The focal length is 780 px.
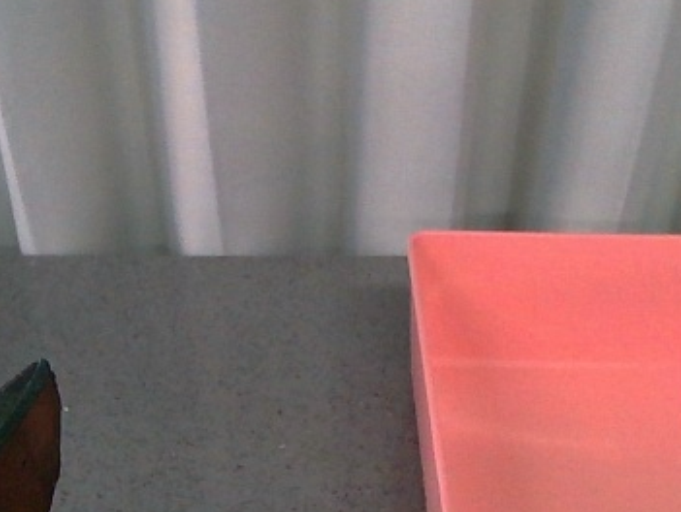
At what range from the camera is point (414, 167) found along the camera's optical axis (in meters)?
0.640

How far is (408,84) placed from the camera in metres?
0.597

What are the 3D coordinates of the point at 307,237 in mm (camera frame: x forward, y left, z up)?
(705, 31, 17)

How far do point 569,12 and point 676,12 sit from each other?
7.4 cm

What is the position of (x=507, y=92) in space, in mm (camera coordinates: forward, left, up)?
(640, -138, 136)

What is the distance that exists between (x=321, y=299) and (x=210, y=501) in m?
0.207

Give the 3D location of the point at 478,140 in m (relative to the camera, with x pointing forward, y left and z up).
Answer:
(0.651, -0.115, 0.097)

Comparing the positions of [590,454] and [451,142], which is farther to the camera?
[451,142]

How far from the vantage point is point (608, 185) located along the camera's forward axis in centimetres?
63.7

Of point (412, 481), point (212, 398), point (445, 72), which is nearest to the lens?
point (412, 481)

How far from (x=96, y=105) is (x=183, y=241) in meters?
0.139

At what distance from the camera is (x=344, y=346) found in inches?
22.62

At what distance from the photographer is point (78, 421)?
1.649 ft

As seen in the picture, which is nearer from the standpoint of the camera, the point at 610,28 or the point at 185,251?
the point at 610,28

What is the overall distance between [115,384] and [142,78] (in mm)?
253

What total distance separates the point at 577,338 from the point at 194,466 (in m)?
0.275

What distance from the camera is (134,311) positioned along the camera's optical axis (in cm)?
60.3

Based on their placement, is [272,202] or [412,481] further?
[272,202]

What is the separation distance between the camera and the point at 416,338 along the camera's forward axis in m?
0.450

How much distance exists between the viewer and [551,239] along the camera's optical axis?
20.25 inches

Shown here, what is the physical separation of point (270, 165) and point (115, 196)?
5.88 inches

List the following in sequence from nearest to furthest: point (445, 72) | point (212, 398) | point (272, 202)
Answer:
point (212, 398), point (445, 72), point (272, 202)

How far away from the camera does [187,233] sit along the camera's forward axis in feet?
2.195
